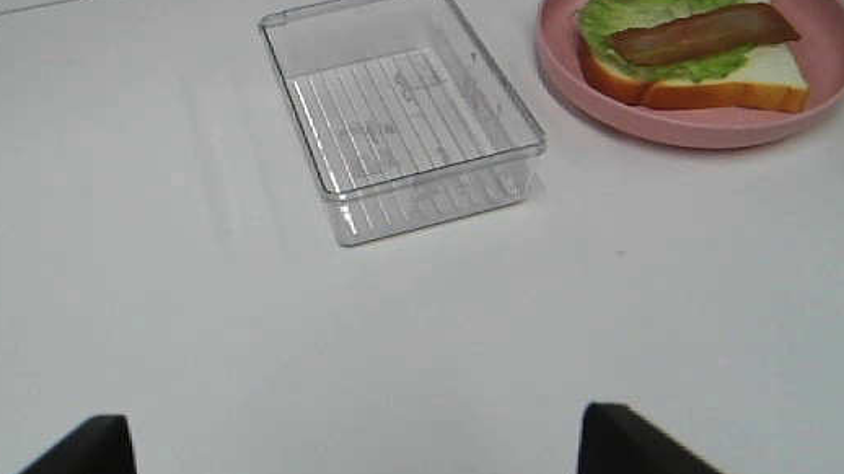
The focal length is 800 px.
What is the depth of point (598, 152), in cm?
51.7
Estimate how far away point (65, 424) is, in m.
0.411
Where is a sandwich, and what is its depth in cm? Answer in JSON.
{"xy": [673, 41], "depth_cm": 53.3}
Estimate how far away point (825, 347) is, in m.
0.413
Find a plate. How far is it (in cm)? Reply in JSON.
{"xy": [830, 52], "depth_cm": 54.3}
